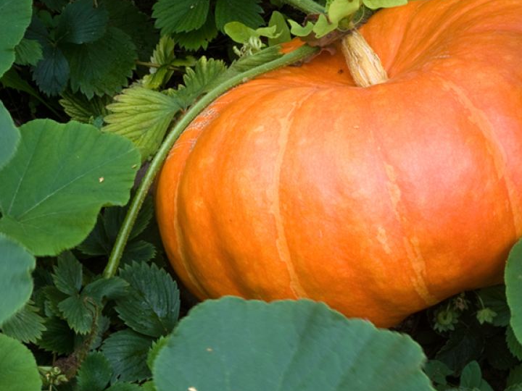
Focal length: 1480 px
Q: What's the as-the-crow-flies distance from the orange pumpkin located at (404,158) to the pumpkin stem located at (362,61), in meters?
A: 0.134 meters
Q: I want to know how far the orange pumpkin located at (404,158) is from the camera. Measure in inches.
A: 41.3 inches
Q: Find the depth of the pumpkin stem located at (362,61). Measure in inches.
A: 45.5 inches
